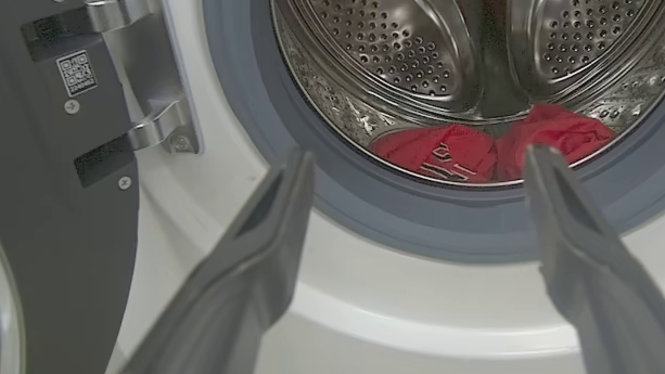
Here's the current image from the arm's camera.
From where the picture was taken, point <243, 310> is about 3.4 inches away.
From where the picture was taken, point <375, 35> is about 28.5 inches away.
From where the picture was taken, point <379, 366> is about 18.4 inches away.
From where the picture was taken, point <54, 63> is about 11.5 inches away.
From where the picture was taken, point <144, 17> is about 13.3 inches away.
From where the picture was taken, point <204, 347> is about 3.1 inches away.
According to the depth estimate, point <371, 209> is 15.7 inches from the camera.
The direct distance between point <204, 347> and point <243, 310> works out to 0.3 inches.
